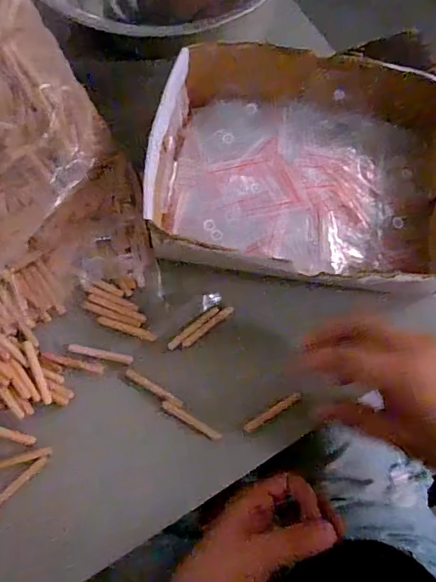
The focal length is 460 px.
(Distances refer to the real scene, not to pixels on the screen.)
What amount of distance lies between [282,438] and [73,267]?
0.685 ft

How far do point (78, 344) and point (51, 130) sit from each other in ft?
0.536

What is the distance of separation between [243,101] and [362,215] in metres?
0.146

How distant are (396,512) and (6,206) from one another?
49.6 centimetres

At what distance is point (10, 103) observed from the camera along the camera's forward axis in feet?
1.105

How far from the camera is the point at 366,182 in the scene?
0.391 m

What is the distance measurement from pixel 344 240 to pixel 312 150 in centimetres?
8.6

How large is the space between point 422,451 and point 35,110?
14.33 inches

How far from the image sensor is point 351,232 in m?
0.382

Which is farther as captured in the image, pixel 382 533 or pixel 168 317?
pixel 382 533

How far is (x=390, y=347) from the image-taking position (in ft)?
1.071

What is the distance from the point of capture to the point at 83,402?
0.345 m

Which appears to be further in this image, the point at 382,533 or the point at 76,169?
the point at 382,533

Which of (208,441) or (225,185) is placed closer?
(208,441)

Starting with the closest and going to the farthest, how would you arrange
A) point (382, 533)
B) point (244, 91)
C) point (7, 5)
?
1. point (7, 5)
2. point (244, 91)
3. point (382, 533)

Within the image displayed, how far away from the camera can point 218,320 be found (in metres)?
0.363

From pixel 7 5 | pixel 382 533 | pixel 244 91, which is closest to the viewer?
pixel 7 5

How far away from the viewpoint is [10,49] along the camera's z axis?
0.324 m

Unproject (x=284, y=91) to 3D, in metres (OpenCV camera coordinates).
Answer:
(0.059, -0.176, 0.404)

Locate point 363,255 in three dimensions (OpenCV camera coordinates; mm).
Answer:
(119, -29, 377)

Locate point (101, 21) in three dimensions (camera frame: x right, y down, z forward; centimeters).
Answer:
(-9.6, -22.2, 37.5)

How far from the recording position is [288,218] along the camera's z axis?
38.1 centimetres

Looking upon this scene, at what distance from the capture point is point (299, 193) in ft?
1.266
